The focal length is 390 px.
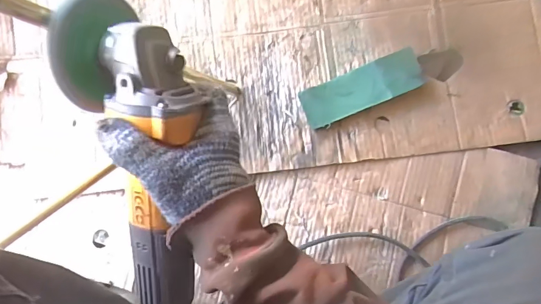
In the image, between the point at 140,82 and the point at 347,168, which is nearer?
the point at 140,82

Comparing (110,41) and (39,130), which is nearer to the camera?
(110,41)

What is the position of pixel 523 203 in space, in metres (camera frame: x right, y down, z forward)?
(0.339, 0.069, 0.532)

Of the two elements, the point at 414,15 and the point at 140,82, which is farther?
the point at 414,15

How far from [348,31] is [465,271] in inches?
14.66

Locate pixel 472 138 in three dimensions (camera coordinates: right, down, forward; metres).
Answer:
(0.281, -0.019, 0.553)

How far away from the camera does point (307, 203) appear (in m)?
0.563

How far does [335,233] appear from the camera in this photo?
0.551 metres

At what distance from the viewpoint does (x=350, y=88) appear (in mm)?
551

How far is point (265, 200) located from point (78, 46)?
333 millimetres

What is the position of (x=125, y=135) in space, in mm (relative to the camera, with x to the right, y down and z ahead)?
(-106, -12, 287)

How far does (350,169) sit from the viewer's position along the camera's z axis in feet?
1.851

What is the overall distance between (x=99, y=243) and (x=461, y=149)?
53.0 centimetres

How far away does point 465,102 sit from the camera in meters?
0.567

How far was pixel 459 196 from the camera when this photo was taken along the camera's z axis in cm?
55.2

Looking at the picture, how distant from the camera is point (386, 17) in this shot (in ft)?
1.902

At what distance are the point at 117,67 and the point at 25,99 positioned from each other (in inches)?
14.49

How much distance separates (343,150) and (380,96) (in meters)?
0.090

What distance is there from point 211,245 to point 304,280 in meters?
0.075

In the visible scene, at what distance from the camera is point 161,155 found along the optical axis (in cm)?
29.4

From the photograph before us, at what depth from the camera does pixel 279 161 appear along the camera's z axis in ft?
1.854
